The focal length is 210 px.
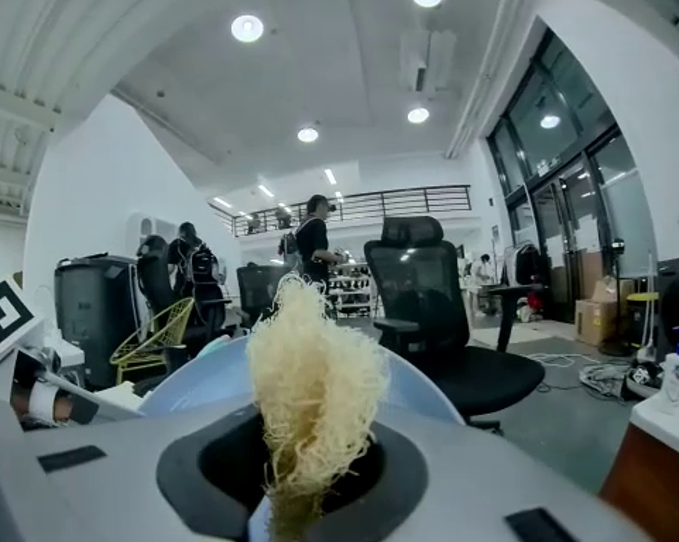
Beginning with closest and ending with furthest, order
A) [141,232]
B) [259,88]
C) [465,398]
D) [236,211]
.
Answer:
1. [465,398]
2. [141,232]
3. [259,88]
4. [236,211]

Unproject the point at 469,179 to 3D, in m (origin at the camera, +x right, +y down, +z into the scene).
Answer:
(3.453, -2.383, 5.159)

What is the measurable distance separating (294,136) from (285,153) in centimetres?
59.0

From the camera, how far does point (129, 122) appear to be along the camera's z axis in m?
1.81

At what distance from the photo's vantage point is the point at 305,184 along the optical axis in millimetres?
6349

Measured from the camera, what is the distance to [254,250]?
6.32 m

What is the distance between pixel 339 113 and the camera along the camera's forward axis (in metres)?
4.97

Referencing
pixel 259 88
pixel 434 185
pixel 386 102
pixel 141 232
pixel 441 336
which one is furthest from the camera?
pixel 434 185

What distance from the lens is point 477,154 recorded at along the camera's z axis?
453.8cm

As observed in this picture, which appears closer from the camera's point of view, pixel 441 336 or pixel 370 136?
pixel 441 336

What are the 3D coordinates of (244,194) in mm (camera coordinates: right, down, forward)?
(-3136, -2680, 6611)

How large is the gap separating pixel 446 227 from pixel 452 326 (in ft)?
16.35

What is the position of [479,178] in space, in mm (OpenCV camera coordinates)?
(3437, -2240, 4702)

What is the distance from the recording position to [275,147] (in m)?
5.83

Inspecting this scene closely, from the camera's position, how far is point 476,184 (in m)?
4.87

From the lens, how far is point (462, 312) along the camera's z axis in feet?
3.25

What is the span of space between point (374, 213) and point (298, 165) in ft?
9.01

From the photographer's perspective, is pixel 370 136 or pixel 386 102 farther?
pixel 370 136

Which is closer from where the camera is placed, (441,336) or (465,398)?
(465,398)

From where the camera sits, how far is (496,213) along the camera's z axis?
14.103 feet

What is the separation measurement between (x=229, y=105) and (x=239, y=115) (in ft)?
1.32

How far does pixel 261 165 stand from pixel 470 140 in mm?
5917

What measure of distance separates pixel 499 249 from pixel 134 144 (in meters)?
6.91
